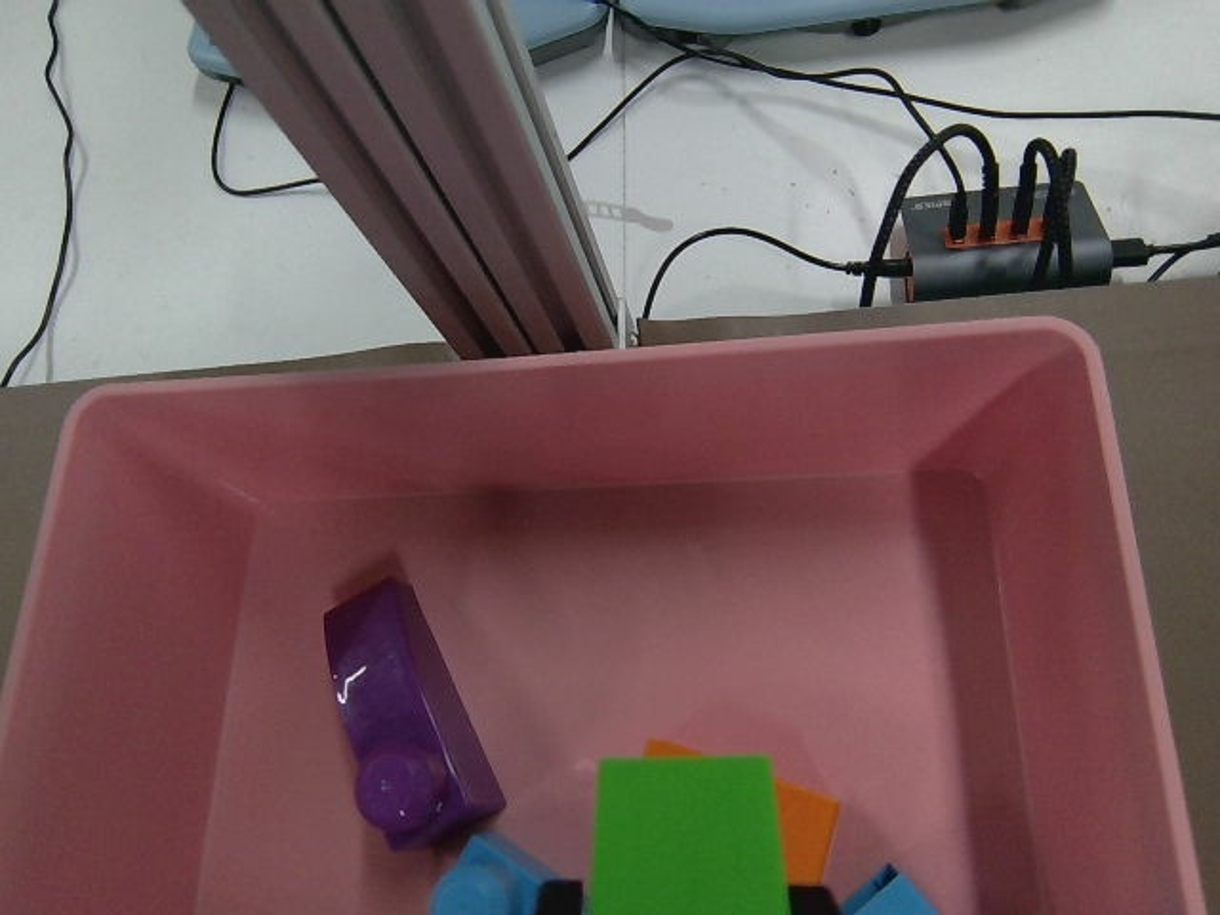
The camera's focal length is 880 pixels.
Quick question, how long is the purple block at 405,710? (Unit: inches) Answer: 3.8 in
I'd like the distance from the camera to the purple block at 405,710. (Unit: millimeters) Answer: 303 mm
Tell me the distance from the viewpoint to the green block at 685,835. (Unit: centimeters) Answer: 15.1 cm
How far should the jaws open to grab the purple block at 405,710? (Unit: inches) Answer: 1.7 in
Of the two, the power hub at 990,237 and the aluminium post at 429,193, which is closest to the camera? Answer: the aluminium post
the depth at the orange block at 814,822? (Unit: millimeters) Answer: 271 mm
